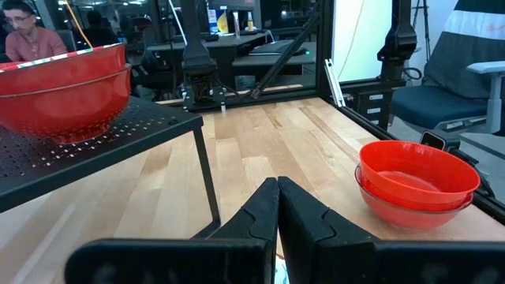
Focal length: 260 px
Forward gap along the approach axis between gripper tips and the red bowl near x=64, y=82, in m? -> 0.092 m
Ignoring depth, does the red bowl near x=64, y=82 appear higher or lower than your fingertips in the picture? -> higher
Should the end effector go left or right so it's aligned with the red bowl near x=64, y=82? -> left
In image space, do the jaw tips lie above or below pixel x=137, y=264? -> above
